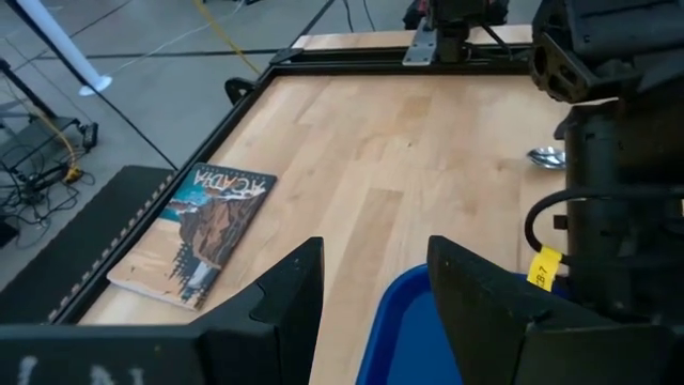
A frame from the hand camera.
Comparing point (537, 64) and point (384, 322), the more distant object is point (384, 322).
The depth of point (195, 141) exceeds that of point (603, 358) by two hundred twenty-three centimetres.
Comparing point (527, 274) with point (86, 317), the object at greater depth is point (86, 317).
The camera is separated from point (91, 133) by two hundred sixty-nine centimetres.
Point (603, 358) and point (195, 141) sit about two hundred forty-eight centimetres from each other.
